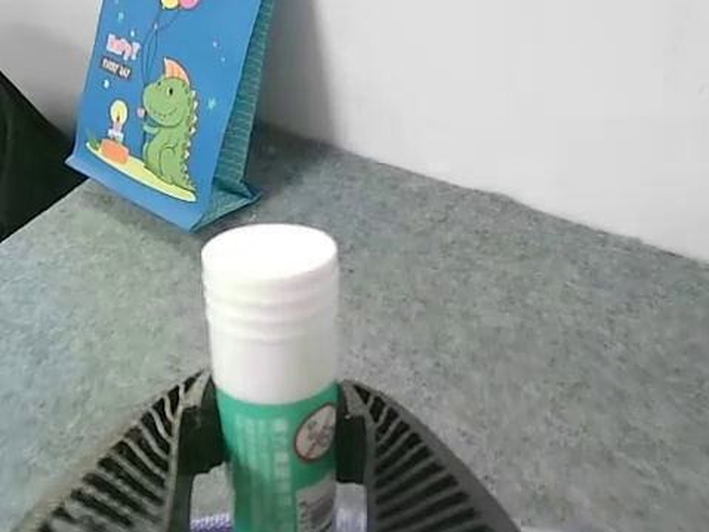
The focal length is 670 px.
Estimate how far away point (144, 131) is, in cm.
63.1
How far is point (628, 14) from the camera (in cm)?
40.7
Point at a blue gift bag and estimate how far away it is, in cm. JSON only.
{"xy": [175, 70], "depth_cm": 59.6}
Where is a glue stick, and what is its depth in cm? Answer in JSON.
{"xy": [270, 274], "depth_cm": 10.7}
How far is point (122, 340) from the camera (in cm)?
53.4
